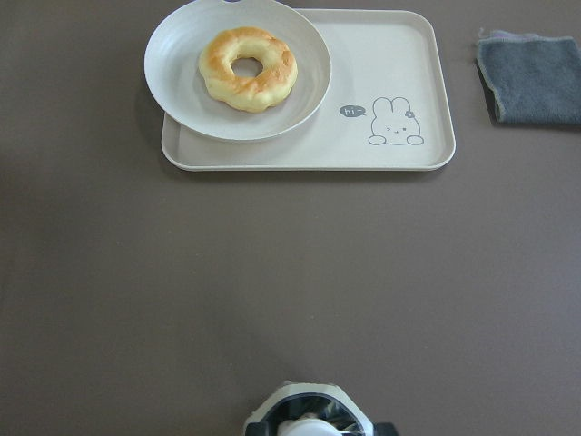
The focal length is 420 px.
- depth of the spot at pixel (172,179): 0.43 meters
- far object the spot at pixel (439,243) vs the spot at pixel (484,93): the spot at pixel (484,93)
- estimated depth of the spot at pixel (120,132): 0.45 meters
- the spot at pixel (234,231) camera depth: 0.41 meters
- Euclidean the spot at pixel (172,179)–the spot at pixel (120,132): 0.08 meters
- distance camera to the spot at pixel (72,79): 0.48 meters
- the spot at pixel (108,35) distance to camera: 0.50 meters
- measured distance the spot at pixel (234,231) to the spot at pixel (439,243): 0.20 meters
